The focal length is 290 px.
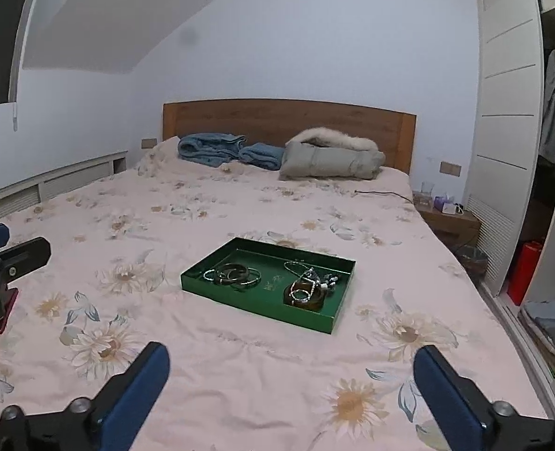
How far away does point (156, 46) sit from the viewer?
1.962m

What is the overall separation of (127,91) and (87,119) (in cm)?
52.1

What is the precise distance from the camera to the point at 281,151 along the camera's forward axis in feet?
5.747

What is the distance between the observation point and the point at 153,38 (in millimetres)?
1850

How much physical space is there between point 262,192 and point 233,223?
0.446 metres

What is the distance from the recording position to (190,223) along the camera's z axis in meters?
0.877

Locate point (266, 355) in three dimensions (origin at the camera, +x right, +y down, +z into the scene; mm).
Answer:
(-16, 183, 383)

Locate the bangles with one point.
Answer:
(234, 275)

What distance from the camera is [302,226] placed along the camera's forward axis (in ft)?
2.947

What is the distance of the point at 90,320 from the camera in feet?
1.343

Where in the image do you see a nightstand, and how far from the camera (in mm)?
(449, 219), 1543 mm

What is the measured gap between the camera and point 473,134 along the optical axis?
5.510ft

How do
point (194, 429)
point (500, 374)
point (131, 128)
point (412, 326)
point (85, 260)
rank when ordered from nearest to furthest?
point (194, 429) < point (500, 374) < point (412, 326) < point (85, 260) < point (131, 128)

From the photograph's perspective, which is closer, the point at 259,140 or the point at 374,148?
the point at 374,148

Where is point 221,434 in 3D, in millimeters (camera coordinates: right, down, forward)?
(-67, 231, 258)

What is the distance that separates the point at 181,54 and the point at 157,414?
94.98 inches

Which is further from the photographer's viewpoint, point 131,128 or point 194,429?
point 131,128

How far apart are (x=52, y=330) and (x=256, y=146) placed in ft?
5.171

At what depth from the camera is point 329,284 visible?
1.813 feet
